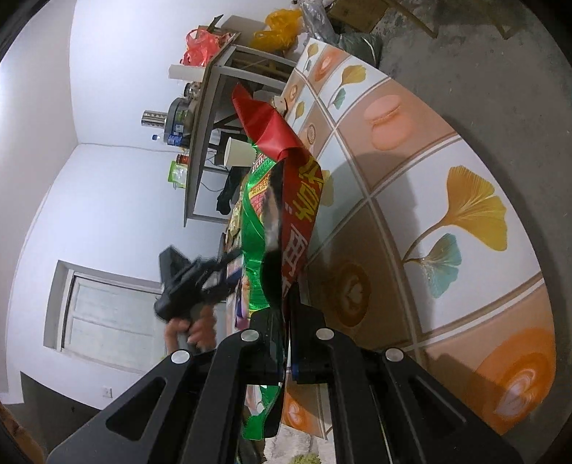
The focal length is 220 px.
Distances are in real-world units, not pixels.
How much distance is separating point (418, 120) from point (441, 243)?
89 millimetres

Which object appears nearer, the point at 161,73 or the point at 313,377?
the point at 313,377

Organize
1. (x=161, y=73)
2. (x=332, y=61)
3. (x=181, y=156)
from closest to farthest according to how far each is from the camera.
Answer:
1. (x=332, y=61)
2. (x=181, y=156)
3. (x=161, y=73)

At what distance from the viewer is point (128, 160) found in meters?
2.165

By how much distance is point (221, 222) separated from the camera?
1.649 m

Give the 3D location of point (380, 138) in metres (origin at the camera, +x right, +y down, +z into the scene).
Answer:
(0.069, -0.069, 0.145)

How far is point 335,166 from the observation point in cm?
19.4

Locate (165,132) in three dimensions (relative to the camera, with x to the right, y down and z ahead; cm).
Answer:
(-65.6, -54.9, 101.1)

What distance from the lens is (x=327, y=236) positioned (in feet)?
0.617

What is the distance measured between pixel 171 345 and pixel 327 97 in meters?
0.414

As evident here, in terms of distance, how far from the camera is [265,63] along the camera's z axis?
1308 mm

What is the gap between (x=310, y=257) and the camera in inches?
8.25

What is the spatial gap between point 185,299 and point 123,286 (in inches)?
79.84

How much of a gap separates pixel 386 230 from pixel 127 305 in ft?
7.618

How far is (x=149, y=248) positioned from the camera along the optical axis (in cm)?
183.4

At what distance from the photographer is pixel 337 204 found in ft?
0.594

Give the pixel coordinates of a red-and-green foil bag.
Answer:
(286,214)

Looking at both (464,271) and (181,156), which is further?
(181,156)
